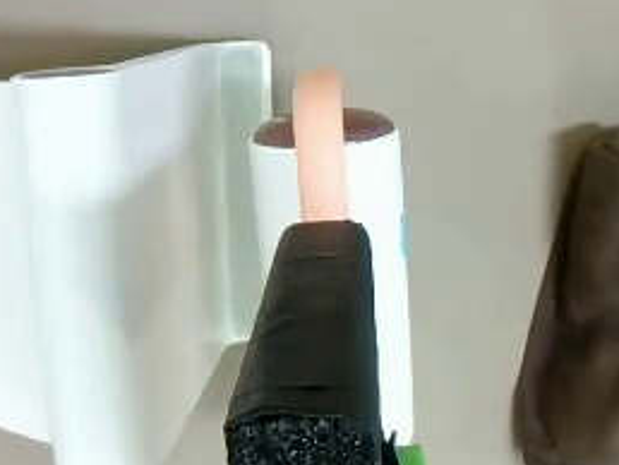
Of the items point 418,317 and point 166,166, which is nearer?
point 166,166

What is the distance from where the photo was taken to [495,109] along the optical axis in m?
0.354

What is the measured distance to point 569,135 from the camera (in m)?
0.375

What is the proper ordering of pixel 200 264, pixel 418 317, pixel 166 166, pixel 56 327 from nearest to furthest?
1. pixel 56 327
2. pixel 166 166
3. pixel 200 264
4. pixel 418 317

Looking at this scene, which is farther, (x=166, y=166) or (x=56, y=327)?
(x=166, y=166)

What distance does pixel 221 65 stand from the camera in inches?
10.84

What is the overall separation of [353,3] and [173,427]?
0.169m

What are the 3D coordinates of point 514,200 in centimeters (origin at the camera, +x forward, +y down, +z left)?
(36.9, -1.5, -8.9)

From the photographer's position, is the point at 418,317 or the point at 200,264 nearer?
the point at 200,264

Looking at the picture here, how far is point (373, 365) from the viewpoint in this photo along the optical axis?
117 mm

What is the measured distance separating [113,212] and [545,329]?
253mm

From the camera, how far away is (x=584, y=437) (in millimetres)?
388

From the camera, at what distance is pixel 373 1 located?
31.7cm

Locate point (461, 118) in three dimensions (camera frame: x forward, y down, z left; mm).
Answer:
(347, -47, -62)

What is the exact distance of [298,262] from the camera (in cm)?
14.7

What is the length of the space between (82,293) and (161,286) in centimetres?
3.1

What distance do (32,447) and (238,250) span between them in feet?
0.352

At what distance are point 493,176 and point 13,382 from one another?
217 millimetres

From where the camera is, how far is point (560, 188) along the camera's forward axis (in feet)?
1.247

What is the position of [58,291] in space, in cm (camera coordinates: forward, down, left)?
(19.8, 1.3, 5.9)

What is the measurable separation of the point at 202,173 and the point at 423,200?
0.120 meters

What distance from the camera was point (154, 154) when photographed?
8.56 inches

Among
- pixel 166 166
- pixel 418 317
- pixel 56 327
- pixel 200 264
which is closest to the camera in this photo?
pixel 56 327
